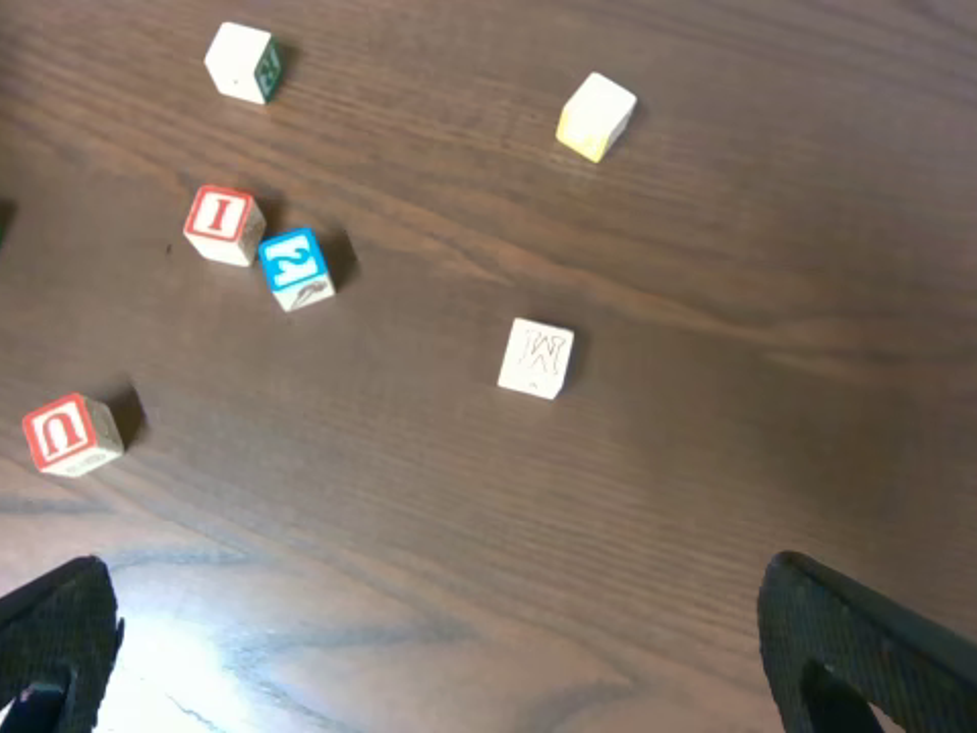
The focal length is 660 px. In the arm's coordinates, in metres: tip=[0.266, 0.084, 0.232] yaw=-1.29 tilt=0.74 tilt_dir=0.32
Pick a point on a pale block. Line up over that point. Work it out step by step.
Pale block: pixel (536, 365)
Spot straight below the gripper: (444, 583)
Offset right in the picture ≈ 0.044 m
Offset up in the picture ≈ 0.103 m
Picture right, in the arm's axes = (cos(yaw), sin(yaw)) = (cos(-1.29), sin(-1.29)) = (0.277, -0.961)
Picture up, in the arm's axes = (-sin(yaw), cos(yaw)) = (0.961, 0.277)
Move = offset right · picture right + offset up · picture up = 0.044 · (0.277, -0.961) + 0.103 · (0.961, 0.277) = (0.111, -0.014) m
Goal = tip + move = (0.266, 0.084) + (0.111, -0.014) = (0.377, 0.070) m
Distance to move = √(0.111² + (-0.014)²) = 0.112 m
Lined up before the move (within 0.02 m)? 0.112 ≥ 0.02, so no
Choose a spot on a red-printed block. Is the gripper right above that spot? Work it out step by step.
Red-printed block: pixel (226, 222)
Spot straight below the gripper: (444, 583)
Offset right in the picture ≈ -0.116 m
Offset up in the picture ≈ 0.180 m
Picture right, in the arm's axes = (cos(yaw), sin(yaw)) = (cos(-1.29), sin(-1.29)) = (0.277, -0.961)
Picture up, in the arm's axes = (-sin(yaw), cos(yaw)) = (0.961, 0.277)
Move = offset right · picture right + offset up · picture up = -0.116 · (0.277, -0.961) + 0.180 · (0.961, 0.277) = (0.141, 0.161) m
Goal = tip + move = (0.266, 0.084) + (0.141, 0.161) = (0.407, 0.245) m
Distance to move = √(0.141² + 0.161²) = 0.214 m
Lined up (within 0.02 m)? 0.214 ≥ 0.02, so no
